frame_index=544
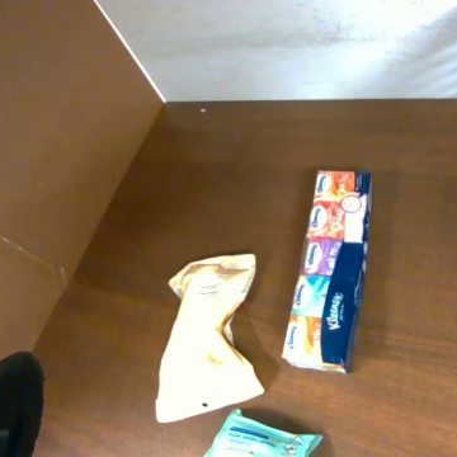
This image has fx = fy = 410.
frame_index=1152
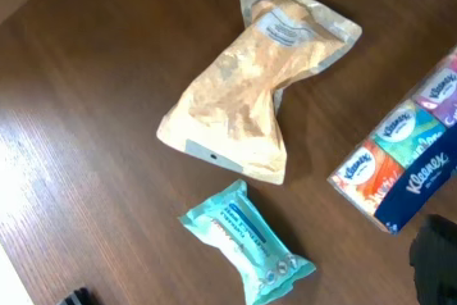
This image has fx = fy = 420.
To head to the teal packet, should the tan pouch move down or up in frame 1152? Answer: down
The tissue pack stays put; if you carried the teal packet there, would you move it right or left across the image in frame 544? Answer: right
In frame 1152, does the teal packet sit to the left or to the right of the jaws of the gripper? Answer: right
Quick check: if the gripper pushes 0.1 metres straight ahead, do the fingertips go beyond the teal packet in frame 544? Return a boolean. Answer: False
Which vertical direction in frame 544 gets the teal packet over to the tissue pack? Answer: up
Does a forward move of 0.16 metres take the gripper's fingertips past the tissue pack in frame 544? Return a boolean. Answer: False
